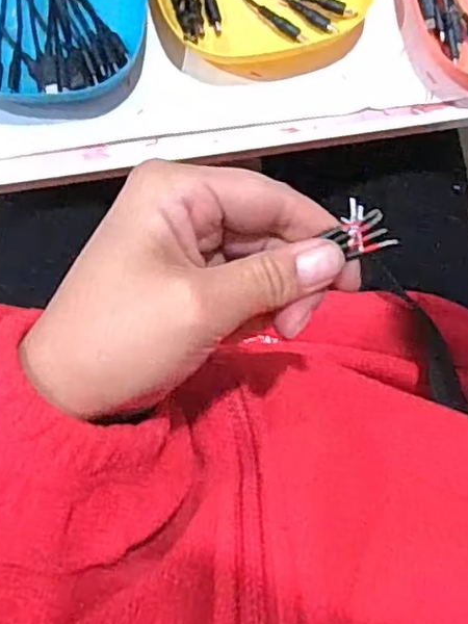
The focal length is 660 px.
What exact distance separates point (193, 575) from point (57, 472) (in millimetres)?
58

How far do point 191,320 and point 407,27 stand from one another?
31.3cm

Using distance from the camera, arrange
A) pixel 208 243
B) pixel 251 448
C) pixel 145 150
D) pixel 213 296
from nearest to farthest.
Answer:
pixel 213 296 → pixel 208 243 → pixel 251 448 → pixel 145 150

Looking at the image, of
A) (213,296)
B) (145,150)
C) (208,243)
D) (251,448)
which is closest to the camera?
(213,296)

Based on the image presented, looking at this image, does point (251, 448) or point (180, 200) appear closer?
point (180, 200)

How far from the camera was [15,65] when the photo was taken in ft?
1.296

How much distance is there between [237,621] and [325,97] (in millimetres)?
307

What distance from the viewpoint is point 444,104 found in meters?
0.407

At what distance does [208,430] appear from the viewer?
0.304 m

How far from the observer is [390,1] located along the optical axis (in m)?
0.421

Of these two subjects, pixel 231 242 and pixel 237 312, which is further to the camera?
pixel 231 242

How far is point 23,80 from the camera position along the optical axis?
39.0 centimetres

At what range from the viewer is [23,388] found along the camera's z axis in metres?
0.209

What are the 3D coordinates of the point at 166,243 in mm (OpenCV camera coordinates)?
(-22, -22, 210)

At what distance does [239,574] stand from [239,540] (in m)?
0.015

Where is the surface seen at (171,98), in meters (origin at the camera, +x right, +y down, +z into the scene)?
(-0.040, -0.136, 0.404)

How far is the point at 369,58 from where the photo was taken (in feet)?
1.364

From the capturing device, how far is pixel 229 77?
40.9 cm

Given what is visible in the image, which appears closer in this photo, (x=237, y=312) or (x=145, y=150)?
(x=237, y=312)

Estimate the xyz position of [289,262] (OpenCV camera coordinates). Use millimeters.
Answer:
(19, -18, 225)

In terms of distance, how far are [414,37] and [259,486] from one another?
307 mm

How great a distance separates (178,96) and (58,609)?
0.971ft

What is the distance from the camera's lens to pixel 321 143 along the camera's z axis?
0.405 meters
